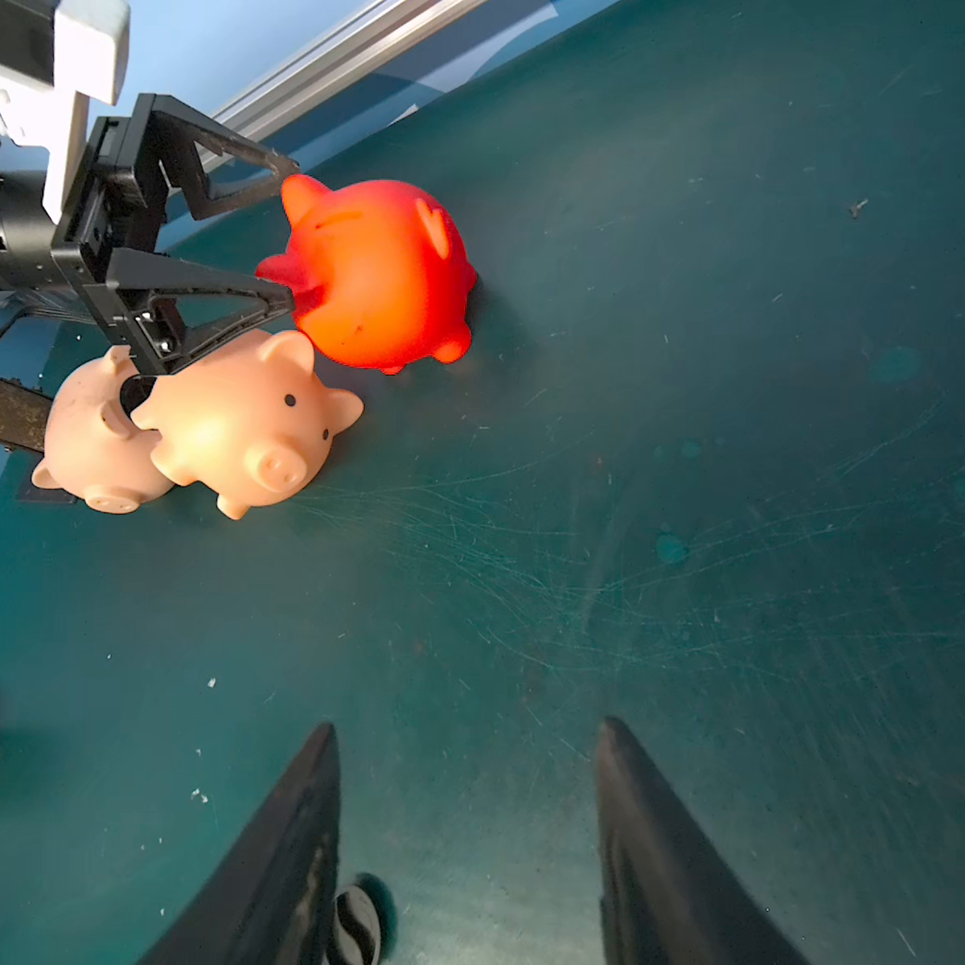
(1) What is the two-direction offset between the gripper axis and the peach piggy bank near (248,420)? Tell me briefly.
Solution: Go 12.5 cm left and 4.0 cm down.
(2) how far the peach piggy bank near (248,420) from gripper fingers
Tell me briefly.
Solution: That's about 26.8 cm.
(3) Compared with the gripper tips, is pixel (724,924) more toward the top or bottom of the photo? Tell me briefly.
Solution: Pixel (724,924) is nearer the bottom of the photo than the gripper tips.
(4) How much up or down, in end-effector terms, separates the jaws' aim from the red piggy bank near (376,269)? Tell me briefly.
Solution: Jog 3.7 cm up.
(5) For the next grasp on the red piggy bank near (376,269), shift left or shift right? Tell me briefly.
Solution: I'm going with left.
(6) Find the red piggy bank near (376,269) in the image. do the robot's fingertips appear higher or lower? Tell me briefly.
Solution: The robot's fingertips are lower in the image.
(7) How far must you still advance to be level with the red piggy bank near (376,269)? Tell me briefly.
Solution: 25.7 cm.
